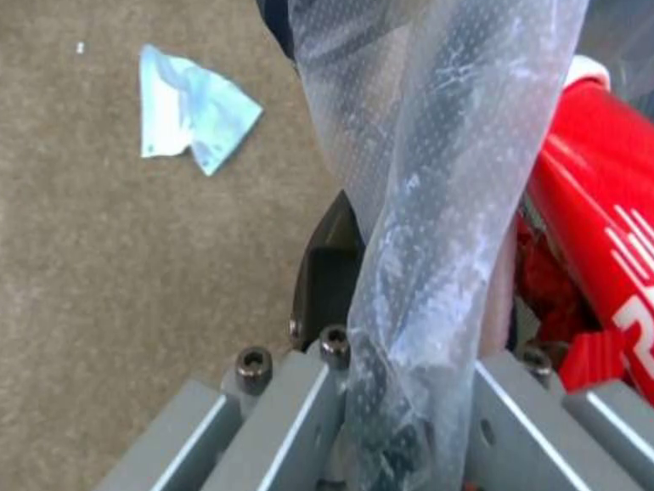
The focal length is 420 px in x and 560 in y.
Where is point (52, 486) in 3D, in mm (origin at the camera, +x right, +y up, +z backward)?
(-223, -147, -332)

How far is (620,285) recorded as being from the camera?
0.10 m

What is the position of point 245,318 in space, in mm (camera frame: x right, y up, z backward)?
(-78, -52, -397)

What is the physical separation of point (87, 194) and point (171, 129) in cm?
9.5

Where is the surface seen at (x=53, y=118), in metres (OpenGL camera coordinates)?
(-0.284, 0.099, -0.422)

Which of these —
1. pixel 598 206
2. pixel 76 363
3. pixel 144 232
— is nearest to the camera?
pixel 598 206

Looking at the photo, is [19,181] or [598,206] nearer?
[598,206]

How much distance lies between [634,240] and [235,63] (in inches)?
17.76

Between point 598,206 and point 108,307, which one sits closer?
point 598,206

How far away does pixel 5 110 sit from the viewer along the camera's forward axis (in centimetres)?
41.6

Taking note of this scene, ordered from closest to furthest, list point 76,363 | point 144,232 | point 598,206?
point 598,206 < point 76,363 < point 144,232

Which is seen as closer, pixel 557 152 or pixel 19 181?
pixel 557 152

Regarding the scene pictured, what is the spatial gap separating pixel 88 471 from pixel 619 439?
1.253ft

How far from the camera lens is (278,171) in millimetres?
448

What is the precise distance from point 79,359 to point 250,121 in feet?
0.79

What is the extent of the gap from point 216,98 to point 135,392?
23.3cm

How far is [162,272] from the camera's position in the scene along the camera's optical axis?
39.6 cm

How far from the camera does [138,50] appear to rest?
1.521ft

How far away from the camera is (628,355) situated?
10.0 centimetres

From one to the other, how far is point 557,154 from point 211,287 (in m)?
0.34

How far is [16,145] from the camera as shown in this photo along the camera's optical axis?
0.41 metres

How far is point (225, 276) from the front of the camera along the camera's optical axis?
1.329 feet

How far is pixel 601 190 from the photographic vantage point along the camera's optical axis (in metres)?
0.10
